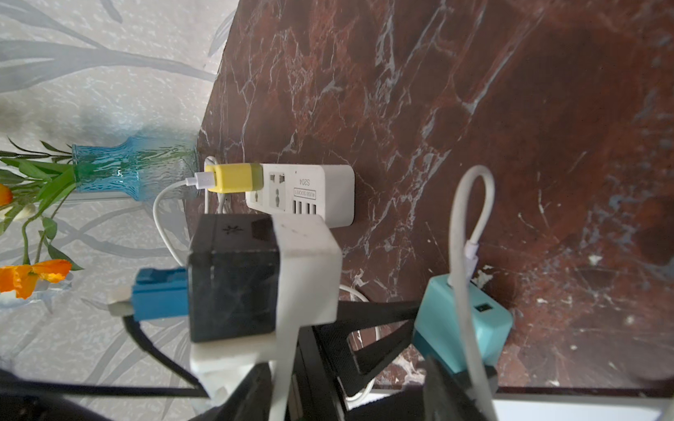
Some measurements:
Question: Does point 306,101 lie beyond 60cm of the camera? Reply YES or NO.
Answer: NO

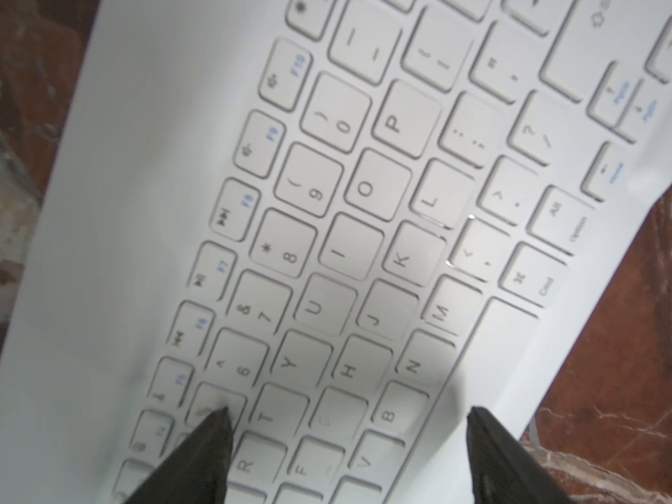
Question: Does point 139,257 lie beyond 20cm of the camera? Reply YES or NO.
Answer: NO

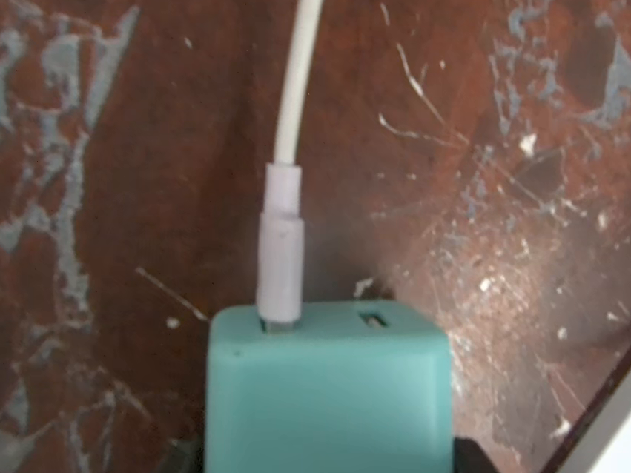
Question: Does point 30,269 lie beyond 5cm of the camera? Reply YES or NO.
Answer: YES

